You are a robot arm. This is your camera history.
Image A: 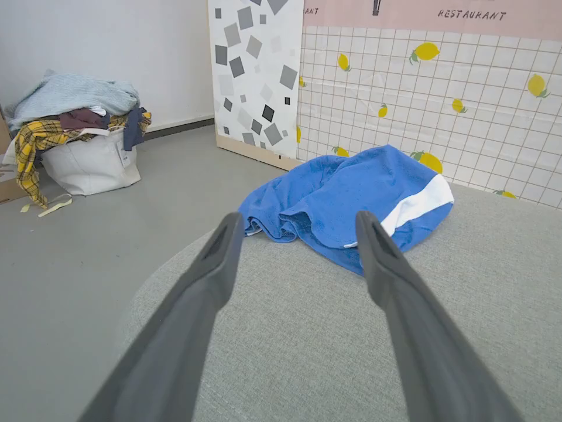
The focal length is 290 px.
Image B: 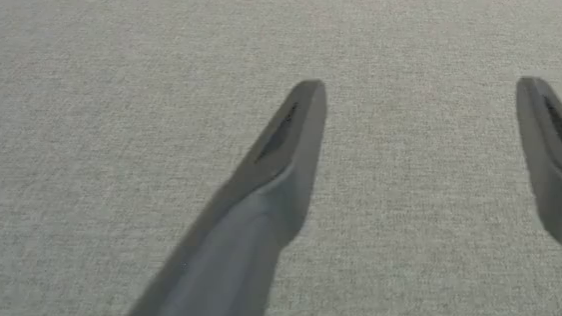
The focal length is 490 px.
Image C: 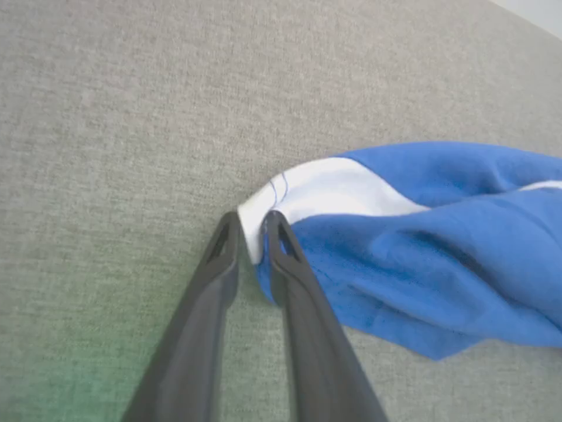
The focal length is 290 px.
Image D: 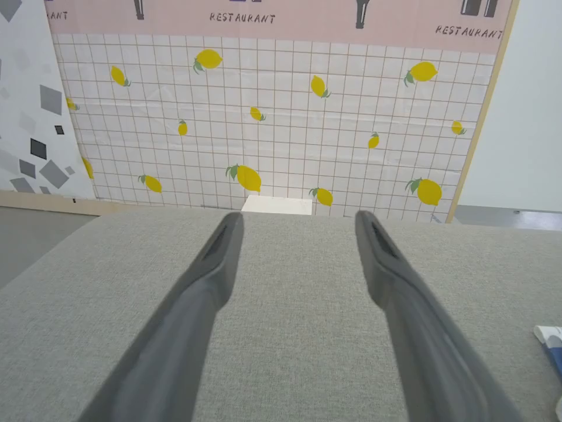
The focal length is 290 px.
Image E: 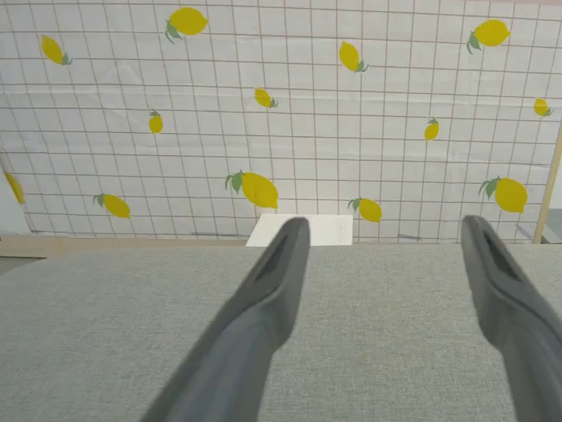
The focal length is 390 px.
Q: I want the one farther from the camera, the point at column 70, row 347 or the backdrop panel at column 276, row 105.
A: the backdrop panel at column 276, row 105
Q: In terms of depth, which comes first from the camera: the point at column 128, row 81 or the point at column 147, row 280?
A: the point at column 147, row 280
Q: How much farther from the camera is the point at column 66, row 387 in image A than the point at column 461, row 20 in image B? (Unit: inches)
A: 10.7 in
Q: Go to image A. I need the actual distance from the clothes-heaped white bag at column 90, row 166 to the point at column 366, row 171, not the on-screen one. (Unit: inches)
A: 45.2 in
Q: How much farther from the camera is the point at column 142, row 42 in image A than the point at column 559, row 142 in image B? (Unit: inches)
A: 55.3 in
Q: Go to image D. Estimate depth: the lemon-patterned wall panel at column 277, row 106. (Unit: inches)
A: 32.0 in
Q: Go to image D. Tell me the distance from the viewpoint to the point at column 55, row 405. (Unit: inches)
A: 7.8 in
